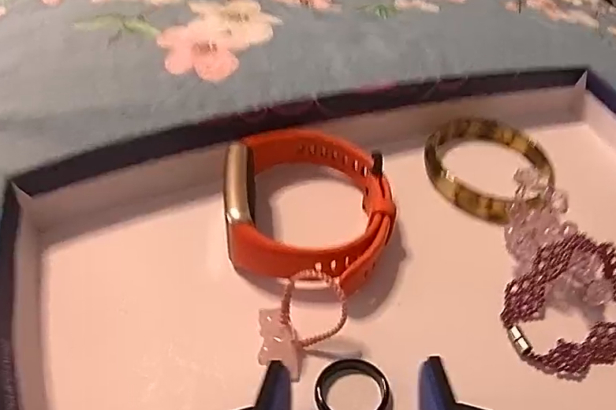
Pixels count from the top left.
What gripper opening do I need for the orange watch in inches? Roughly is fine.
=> I'd put it at 2 in.
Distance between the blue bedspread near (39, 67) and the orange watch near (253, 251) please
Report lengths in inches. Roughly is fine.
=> I get 13 in.
